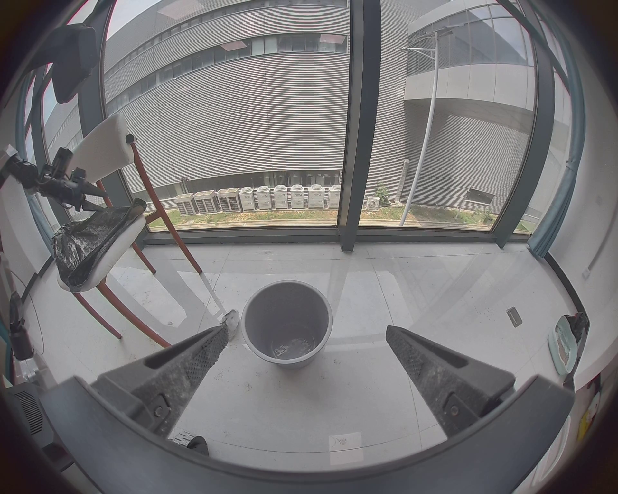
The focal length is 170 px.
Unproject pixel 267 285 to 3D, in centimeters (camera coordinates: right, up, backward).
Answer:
(-11.8, -10.8, -46.6)

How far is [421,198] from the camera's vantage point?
0.82 m

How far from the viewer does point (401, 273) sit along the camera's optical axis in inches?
29.97

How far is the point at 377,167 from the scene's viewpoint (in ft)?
2.41

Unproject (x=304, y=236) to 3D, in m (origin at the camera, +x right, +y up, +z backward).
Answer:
(-0.023, 0.064, -0.911)

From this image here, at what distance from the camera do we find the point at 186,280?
0.75 m

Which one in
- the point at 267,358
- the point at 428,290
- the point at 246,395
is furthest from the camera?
the point at 428,290

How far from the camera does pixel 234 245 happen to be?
3.072 feet

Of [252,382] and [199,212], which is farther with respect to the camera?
[199,212]

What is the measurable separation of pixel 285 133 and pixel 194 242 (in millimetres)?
825

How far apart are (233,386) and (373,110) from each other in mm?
1075

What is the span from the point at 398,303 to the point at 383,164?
0.65 meters

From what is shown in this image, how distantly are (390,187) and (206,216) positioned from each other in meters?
1.05

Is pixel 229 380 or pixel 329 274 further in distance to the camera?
pixel 329 274

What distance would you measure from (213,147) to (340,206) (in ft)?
2.32

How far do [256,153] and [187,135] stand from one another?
0.37 m

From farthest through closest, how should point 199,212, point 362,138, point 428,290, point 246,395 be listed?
point 199,212 → point 428,290 → point 362,138 → point 246,395

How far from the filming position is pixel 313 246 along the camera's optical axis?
0.92 meters

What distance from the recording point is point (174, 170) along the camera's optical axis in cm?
70.6

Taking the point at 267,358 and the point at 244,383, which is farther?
the point at 244,383

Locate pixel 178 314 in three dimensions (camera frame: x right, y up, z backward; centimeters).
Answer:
(-58.7, -29.8, -60.4)

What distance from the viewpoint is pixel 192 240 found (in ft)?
3.04

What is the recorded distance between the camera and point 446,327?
534 millimetres
